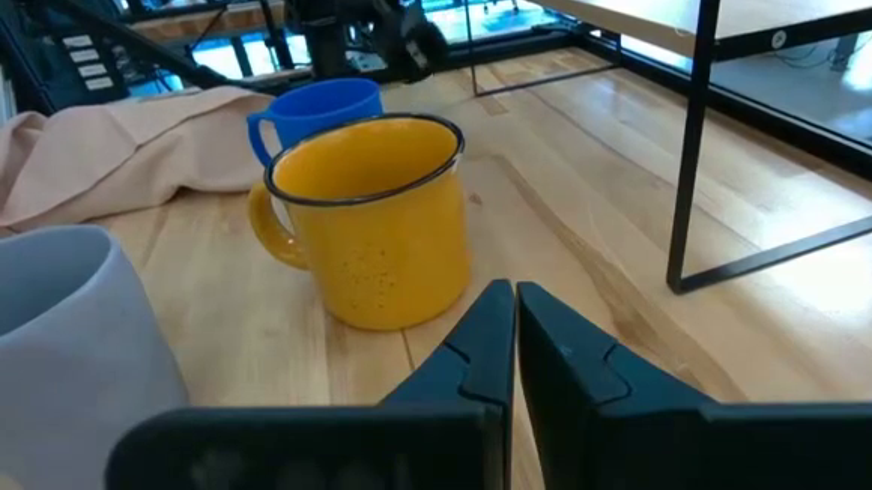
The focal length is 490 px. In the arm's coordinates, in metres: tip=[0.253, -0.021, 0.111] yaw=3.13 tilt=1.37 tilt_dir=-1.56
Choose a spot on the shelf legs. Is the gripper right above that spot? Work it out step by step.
Shelf legs: at (692, 145)
Where the gripper would land: below the image
Gap right in the image: about 0.094 m
Gap up in the image: about 0.148 m
Image right, in the arm's axes = (cos(yaw), sin(yaw)) = (cos(3.13), sin(3.13)) = (-1.000, 0.012)
Image up, in the arm's axes = (-sin(yaw), cos(yaw)) = (-0.012, -1.000)
Move = gap right * image right + gap up * image up = 0.094 * (-1.000, 0.012) + 0.148 * (-0.012, -1.000) = (-0.096, -0.147) m
Goal = tip + move = (0.253, -0.021) + (-0.096, -0.147) = (0.157, -0.168) m
Length of the move = sqrt((-0.096)^2 + (-0.147)^2) = 0.176 m
Lined up (within 0.02 m)? 0.176 >= 0.02, so no
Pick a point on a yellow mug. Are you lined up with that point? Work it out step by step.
Yellow mug: at (376, 220)
Where the gripper would land: below the image
Gap right in the image: about -0.067 m
Gap up in the image: about 0.123 m
Image right, in the arm's axes = (cos(yaw), sin(yaw)) = (cos(3.13), sin(3.13)) = (-1.000, 0.012)
Image up, in the arm's axes = (-sin(yaw), cos(yaw)) = (-0.012, -1.000)
Move = gap right * image right + gap up * image up = -0.067 * (-1.000, 0.012) + 0.123 * (-0.012, -1.000) = (0.066, -0.124) m
Goal = tip + move = (0.253, -0.021) + (0.066, -0.124) = (0.319, -0.145) m
Length of the move = sqrt(0.066^2 + (-0.124)^2) = 0.140 m
Lined up (within 0.02 m)? 0.140 >= 0.02, so no
